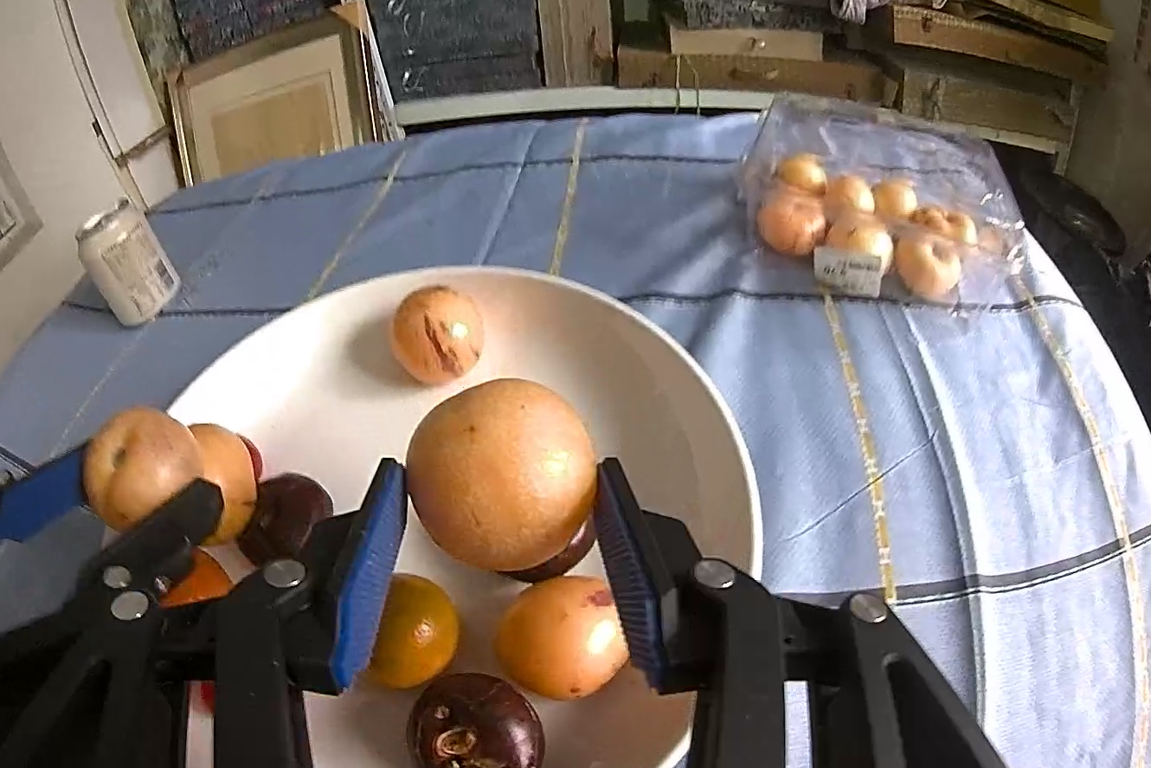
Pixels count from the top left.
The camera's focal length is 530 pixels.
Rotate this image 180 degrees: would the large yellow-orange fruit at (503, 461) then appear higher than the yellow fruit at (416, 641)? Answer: no
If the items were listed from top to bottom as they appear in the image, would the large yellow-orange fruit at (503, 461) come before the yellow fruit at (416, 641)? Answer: yes
